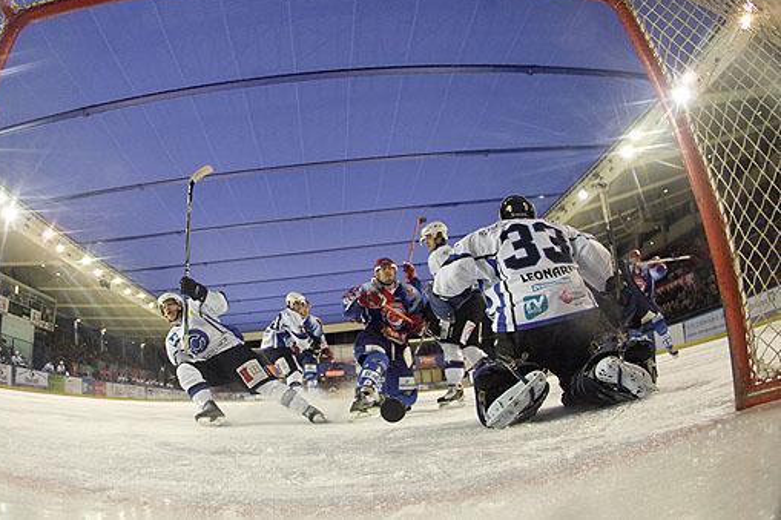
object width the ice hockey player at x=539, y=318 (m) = 0.80
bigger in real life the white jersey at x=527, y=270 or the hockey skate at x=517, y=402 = white jersey
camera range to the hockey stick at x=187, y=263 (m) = 3.63
